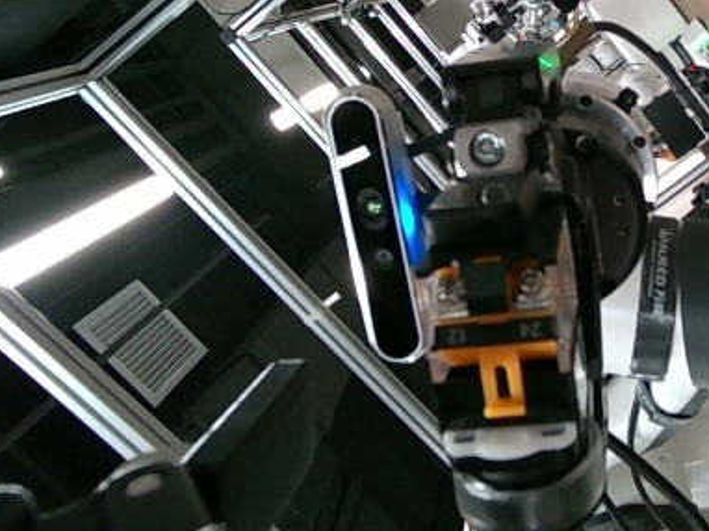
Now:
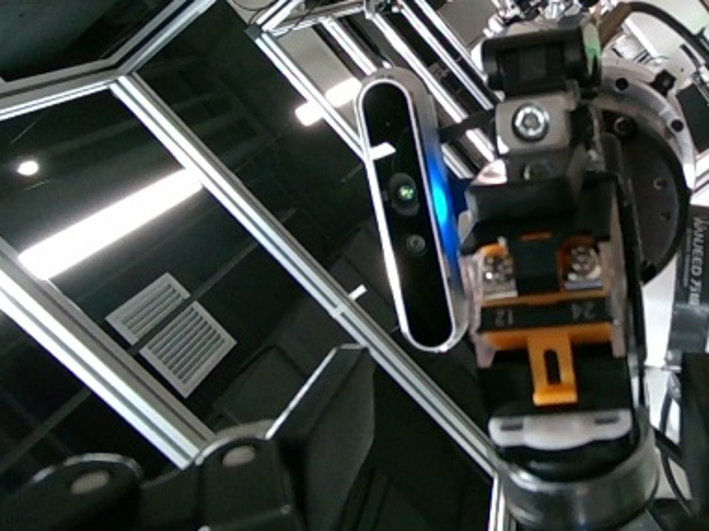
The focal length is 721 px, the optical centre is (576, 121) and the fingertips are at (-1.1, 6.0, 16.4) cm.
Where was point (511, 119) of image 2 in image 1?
[468, 144]
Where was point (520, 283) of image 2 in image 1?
[471, 303]
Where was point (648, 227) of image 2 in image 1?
[608, 242]
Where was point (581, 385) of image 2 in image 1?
[529, 399]
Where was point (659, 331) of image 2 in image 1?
[624, 340]
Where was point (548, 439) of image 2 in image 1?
[498, 450]
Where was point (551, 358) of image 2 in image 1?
[501, 374]
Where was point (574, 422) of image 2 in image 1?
[522, 434]
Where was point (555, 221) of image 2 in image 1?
[506, 245]
